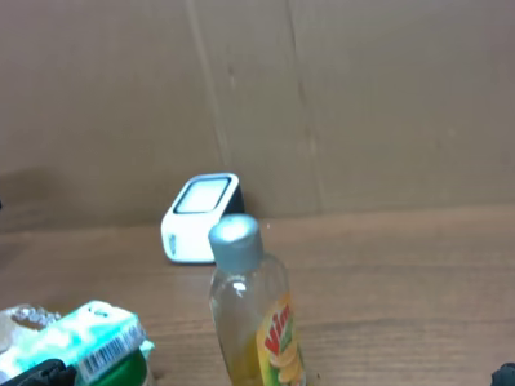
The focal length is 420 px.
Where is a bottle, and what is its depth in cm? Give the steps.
Position in the image: (251, 307)
Edges: (219, 339), (293, 322)
Size in pixels = sqrt((293 - 219)^2 + (339 - 322)^2) = 76 px
Real size: about 4.9 cm
Depth = focal length * real size / size in pixels = 420 * 4.9 / 76 = 27.1 cm
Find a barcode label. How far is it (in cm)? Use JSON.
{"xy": [98, 362], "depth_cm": 26.3}
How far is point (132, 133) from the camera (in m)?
0.686
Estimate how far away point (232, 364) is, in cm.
26.8
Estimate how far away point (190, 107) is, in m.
0.637
